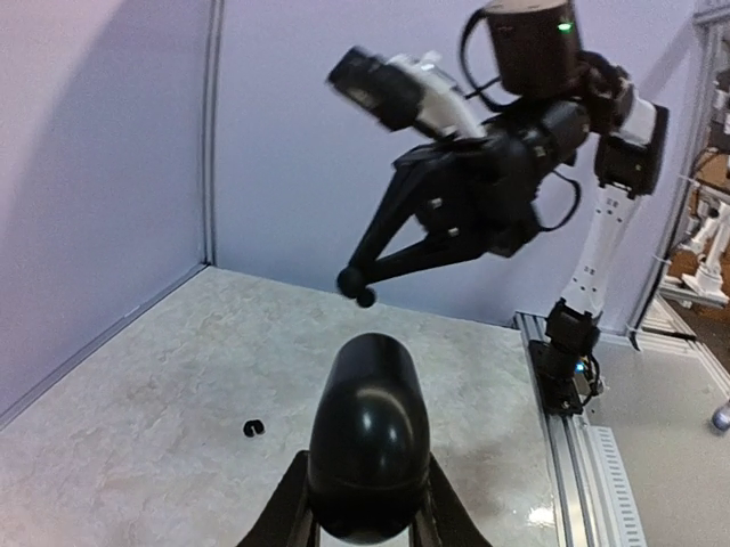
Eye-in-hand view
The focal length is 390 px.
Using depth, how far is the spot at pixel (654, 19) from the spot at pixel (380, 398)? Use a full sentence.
The distance separating the spot at pixel (654, 19) and the spot at pixel (380, 398) is roughly 872 millimetres.

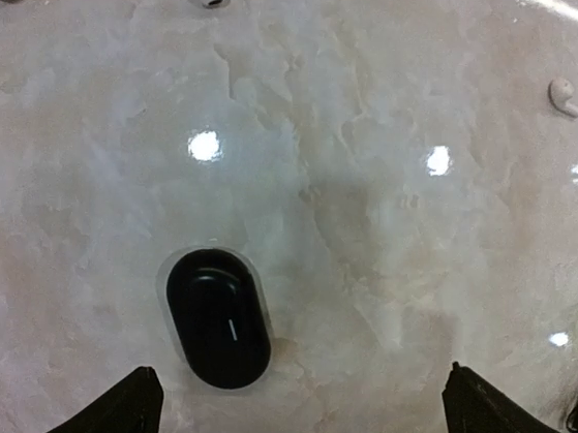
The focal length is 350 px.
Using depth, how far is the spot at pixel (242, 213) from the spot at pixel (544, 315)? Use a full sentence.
The distance separating the spot at pixel (242, 213) and the spot at pixel (544, 315) is roughly 198 millimetres.

